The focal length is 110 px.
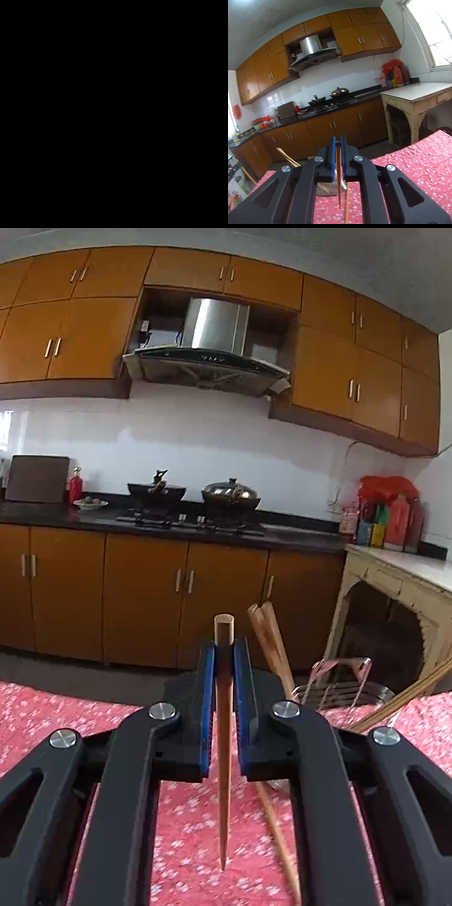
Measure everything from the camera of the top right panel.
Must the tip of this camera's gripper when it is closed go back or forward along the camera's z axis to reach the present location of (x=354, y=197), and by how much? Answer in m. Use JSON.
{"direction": "forward", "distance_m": 0.171}

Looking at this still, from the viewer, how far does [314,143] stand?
1609mm

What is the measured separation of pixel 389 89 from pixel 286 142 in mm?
1977

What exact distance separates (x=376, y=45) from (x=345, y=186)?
1.850 meters

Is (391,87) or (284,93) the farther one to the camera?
(284,93)

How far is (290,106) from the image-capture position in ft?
6.587

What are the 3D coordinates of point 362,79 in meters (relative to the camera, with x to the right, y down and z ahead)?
(0.434, -0.609, 1.920)

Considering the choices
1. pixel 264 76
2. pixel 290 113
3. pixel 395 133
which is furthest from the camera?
pixel 290 113

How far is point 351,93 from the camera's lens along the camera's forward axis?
6.469 feet

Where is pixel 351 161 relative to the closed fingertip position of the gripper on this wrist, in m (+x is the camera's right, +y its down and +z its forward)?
(0.011, 0.003, -0.050)

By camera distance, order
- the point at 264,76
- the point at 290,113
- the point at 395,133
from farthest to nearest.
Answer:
the point at 290,113 → the point at 264,76 → the point at 395,133

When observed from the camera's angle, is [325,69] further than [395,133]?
Yes

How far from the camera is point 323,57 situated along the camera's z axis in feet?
5.258

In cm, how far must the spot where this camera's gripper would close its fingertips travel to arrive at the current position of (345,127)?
142.3

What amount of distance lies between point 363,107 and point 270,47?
80.14 inches

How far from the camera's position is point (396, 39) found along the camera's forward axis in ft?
4.506

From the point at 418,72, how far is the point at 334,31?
1520 mm

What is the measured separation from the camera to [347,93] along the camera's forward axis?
5.487 ft

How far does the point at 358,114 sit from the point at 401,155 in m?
1.067

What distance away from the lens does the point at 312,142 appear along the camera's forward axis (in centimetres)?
160.4

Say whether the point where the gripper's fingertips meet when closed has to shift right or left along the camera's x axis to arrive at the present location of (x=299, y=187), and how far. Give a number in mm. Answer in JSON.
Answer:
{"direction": "left", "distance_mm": 23}

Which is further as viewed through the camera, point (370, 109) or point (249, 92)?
point (249, 92)

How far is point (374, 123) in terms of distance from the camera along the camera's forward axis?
151.4cm

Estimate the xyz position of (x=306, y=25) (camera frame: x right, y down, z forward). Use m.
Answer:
(-0.588, -1.543, 1.355)

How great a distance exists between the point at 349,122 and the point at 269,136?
57.85 inches

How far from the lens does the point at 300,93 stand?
2.009 meters

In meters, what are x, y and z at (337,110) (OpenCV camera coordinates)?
(-0.032, -0.023, 1.479)
